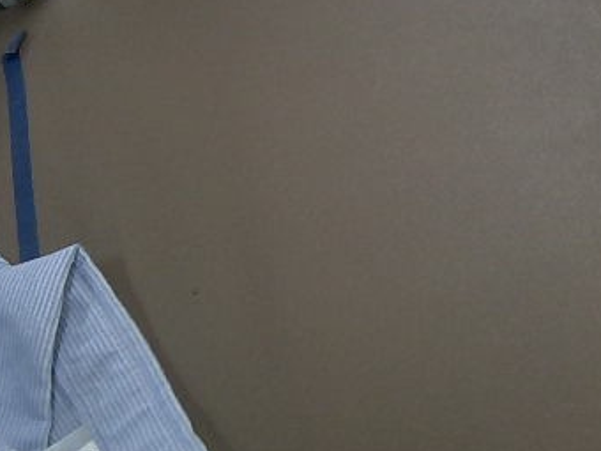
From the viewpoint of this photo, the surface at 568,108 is 33.3 cm away.
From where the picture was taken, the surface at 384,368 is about 31.2 cm away.
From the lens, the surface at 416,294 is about 31.9 cm away.
